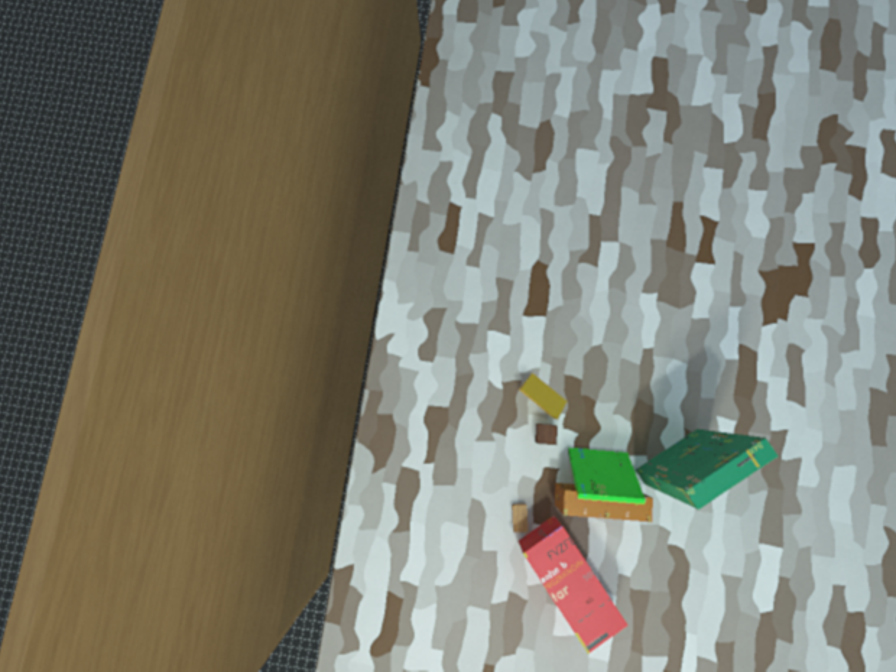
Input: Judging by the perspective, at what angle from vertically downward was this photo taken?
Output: 7 deg.
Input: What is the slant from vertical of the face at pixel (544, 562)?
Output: 90 deg.
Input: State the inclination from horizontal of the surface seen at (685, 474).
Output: 90 deg.
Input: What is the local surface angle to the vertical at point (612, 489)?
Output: 36 deg.
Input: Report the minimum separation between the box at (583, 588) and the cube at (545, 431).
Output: 115 millimeters.
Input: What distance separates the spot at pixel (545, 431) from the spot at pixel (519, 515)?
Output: 143 millimeters.
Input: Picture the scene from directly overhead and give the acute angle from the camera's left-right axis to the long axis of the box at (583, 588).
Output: 57 deg.
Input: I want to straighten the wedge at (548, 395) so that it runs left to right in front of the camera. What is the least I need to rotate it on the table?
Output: 40 deg.
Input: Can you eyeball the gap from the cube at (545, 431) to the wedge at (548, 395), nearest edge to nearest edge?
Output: 10 millimeters.
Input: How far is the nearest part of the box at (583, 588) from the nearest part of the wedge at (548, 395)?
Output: 156 millimeters.
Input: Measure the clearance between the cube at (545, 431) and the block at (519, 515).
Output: 100 millimeters.
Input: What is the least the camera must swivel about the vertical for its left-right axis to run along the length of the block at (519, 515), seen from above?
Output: 88 deg.
